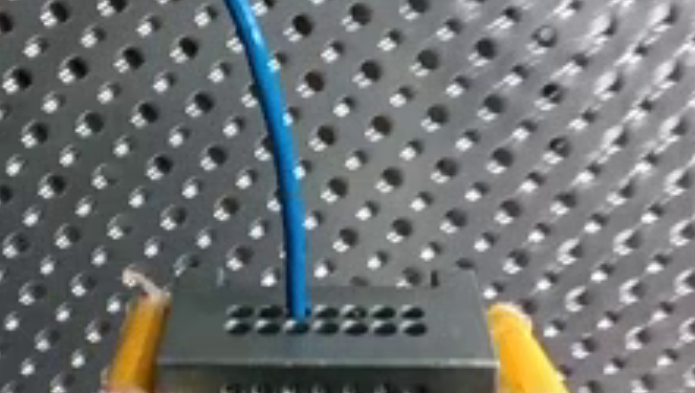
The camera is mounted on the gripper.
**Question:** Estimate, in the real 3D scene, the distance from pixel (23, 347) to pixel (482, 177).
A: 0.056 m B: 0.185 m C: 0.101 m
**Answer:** B

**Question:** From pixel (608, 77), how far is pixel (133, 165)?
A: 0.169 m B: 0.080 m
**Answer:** A

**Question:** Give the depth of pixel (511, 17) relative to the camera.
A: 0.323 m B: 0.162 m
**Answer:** A

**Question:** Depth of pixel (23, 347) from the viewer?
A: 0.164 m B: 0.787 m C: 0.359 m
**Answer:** C

